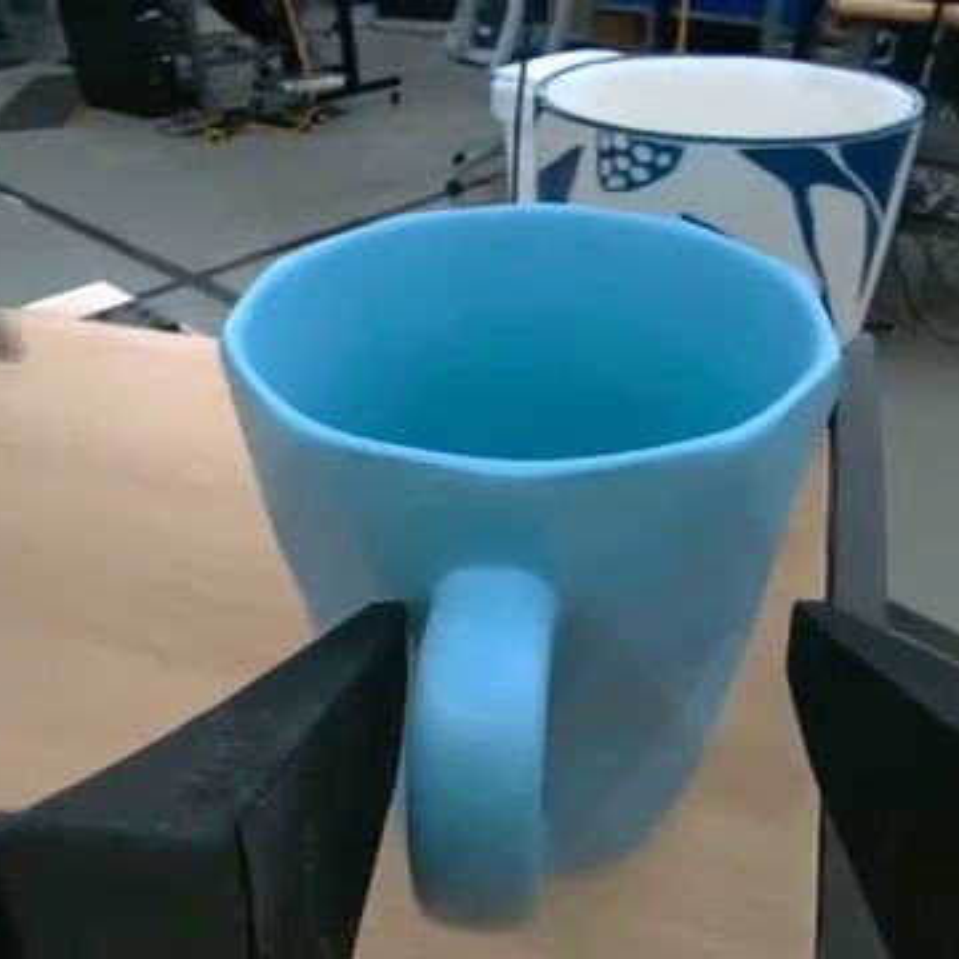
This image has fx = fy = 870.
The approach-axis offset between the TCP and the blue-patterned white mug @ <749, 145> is 7.7 cm.
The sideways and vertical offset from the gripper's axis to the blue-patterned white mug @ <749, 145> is 3.1 cm right and 5.9 cm up.
